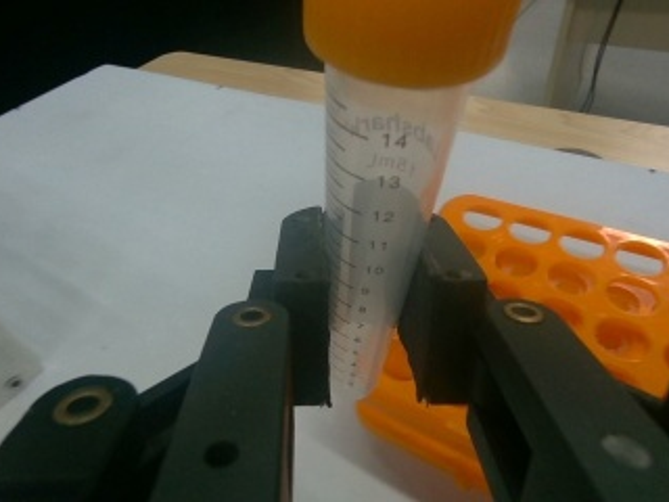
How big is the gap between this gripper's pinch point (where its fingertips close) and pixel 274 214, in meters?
0.21

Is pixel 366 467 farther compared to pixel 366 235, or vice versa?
pixel 366 467

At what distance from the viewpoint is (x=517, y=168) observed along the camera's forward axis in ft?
1.08

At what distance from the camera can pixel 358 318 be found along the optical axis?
93 millimetres

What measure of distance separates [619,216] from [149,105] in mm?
434

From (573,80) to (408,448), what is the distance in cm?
149.4

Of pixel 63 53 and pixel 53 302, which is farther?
pixel 63 53

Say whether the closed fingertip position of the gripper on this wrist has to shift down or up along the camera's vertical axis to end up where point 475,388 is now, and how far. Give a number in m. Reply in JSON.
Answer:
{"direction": "down", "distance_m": 0.017}

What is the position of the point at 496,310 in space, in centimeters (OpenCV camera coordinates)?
(2.7, 1.0, 7.6)

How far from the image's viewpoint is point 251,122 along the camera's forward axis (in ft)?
1.38

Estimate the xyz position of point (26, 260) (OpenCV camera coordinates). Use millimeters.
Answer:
(-213, 6, 309)

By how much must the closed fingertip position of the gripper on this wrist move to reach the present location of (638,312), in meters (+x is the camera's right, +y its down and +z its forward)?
(0.110, 0.017, 0.063)

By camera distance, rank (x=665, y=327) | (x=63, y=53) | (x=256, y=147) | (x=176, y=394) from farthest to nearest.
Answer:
(x=63, y=53)
(x=256, y=147)
(x=665, y=327)
(x=176, y=394)

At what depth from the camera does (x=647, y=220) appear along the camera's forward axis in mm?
277

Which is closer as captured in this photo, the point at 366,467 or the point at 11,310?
the point at 366,467

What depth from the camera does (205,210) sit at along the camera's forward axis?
0.33 meters

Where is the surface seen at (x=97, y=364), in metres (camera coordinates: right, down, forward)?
(-0.128, 0.061, 0.242)

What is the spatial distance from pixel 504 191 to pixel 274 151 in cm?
18.5

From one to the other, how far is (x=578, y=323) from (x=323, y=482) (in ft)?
0.40

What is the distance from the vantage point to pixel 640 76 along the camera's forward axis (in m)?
1.31

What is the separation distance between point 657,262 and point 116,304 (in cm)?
29.2

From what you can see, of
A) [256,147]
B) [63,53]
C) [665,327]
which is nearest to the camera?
[665,327]

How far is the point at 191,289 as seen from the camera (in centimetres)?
27.5

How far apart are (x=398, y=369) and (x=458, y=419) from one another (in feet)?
0.09

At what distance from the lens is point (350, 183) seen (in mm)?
69

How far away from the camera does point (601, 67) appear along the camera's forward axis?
131.7cm

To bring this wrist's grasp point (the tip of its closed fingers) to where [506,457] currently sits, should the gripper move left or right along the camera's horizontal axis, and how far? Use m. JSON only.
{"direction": "right", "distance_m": 0.019}
